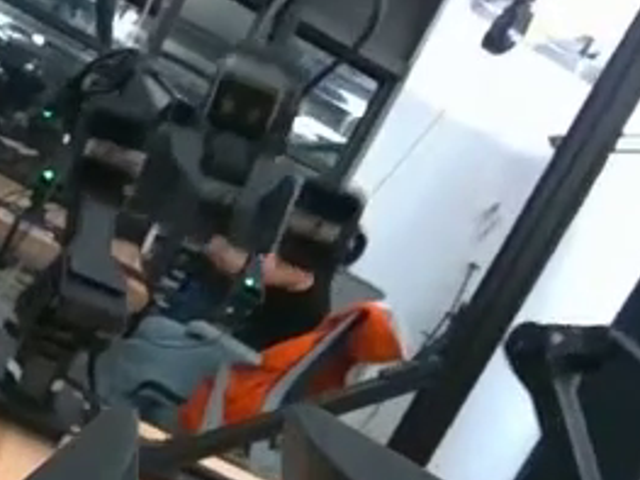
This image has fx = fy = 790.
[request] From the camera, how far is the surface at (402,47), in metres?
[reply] Its depth is about 4.994 metres.
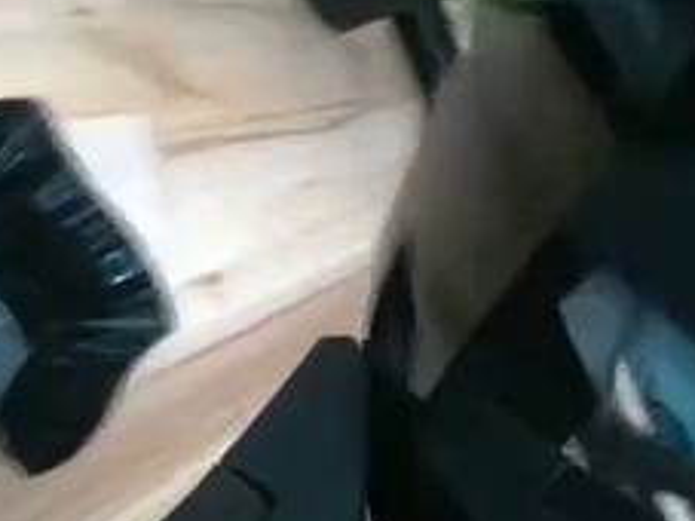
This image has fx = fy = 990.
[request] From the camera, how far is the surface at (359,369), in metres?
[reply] Its depth is about 0.097 metres.
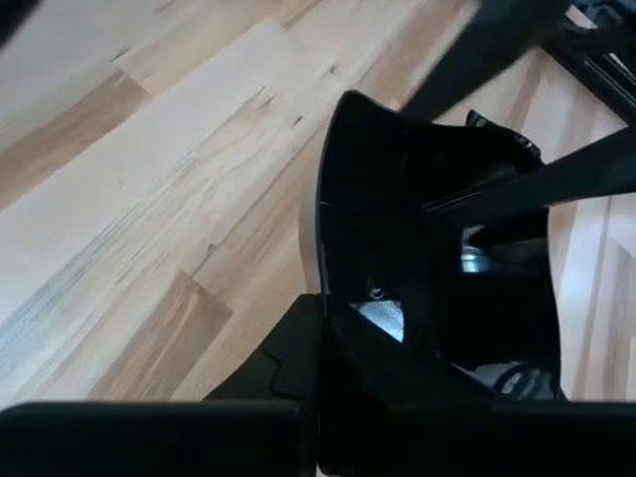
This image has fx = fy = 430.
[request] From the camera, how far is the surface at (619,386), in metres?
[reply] Its depth is about 0.391 metres.
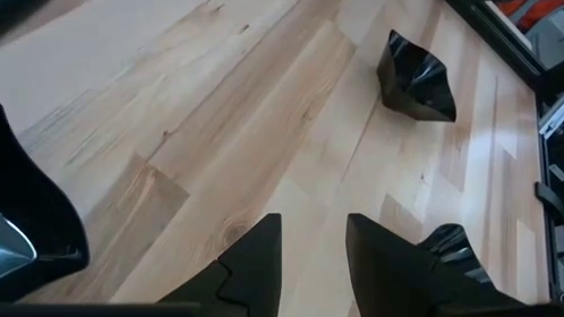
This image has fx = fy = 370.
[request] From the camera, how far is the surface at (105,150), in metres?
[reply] Its depth is about 0.213 metres.
